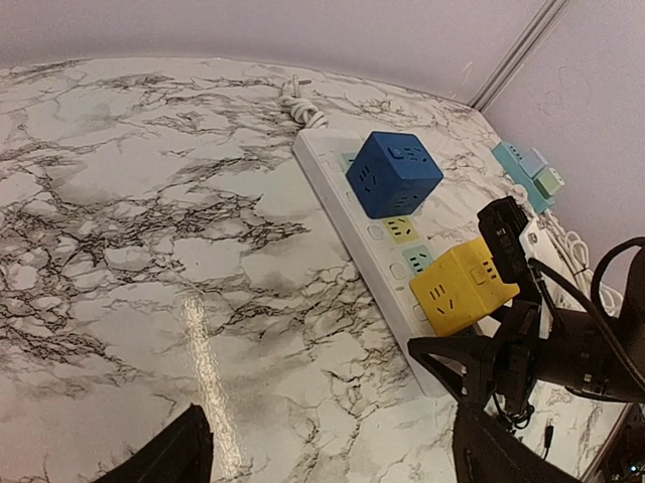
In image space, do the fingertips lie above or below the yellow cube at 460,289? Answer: Below.
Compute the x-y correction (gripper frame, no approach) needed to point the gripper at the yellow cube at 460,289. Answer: 99 mm to the right, 45 mm down.
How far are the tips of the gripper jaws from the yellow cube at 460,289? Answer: Approximately 185 mm.
